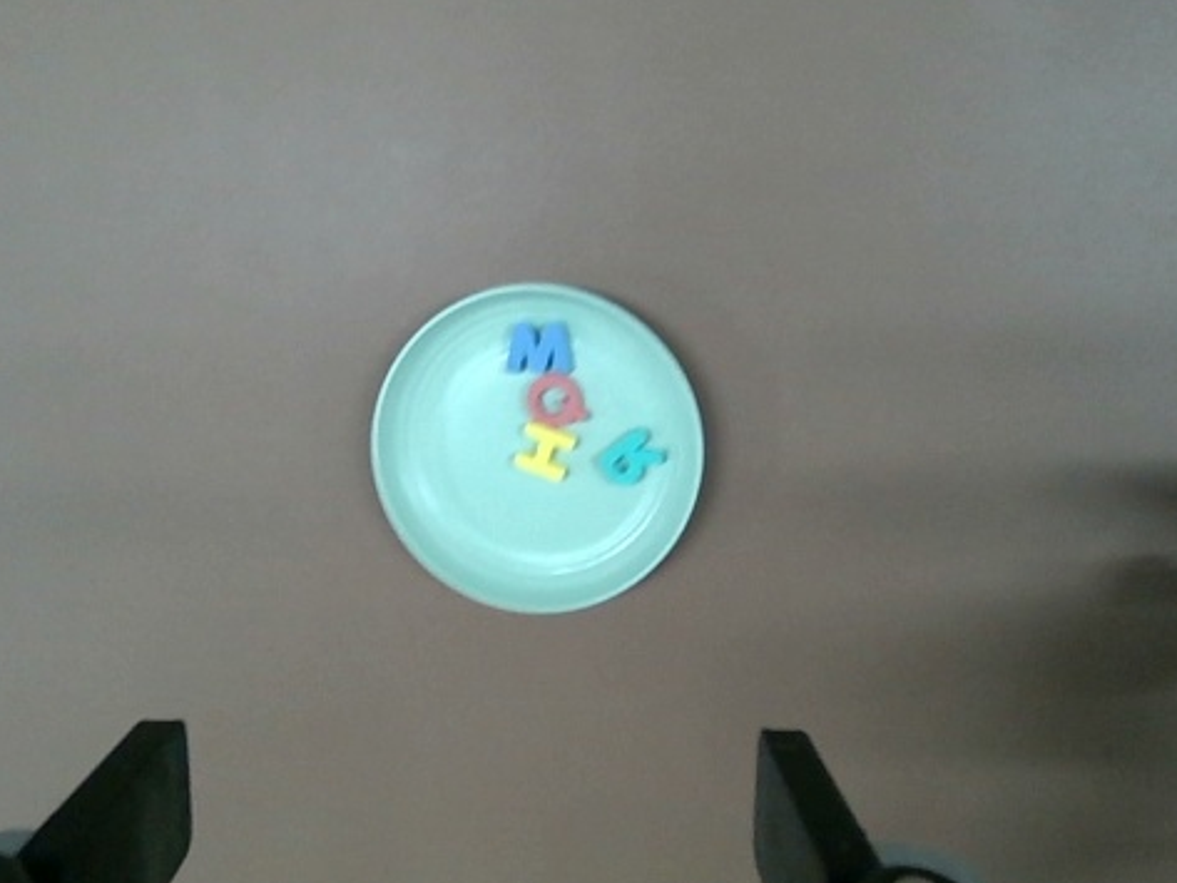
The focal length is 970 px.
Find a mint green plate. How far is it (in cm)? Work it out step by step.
Pixel: (523, 540)
Edges: (419, 331), (653, 565)
Span in the image = sqrt((653 - 419)**2 + (565 - 331)**2) = 331 px
Real span ~ 19.9 cm
Distance = focal length * real span / span in the image = 970 * 19.9 / 331 = 58.3 cm
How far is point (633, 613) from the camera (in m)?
0.611
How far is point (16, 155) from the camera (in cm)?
61.9
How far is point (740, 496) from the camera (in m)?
0.589
